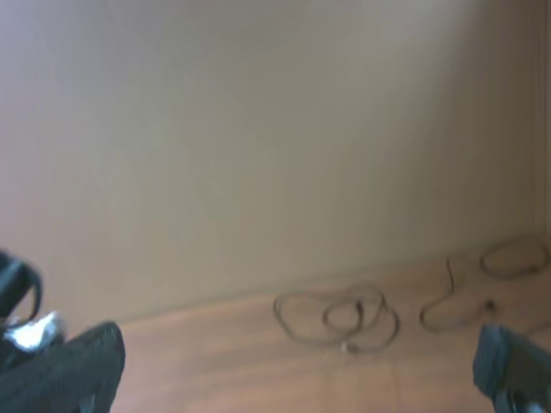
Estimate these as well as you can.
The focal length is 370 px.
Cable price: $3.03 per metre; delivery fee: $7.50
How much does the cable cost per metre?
$3.03 per metre
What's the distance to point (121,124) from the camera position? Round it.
About 80cm.
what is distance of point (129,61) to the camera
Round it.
Somewhere near 75cm.
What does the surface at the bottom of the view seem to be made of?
Wood or something wood-look
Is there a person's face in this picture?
No, there is no face in view.
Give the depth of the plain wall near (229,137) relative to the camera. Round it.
It's roughly 79cm from the lens.
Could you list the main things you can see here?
Pale wall, light brown surface, dark cables, gripper fingers, dark object at left
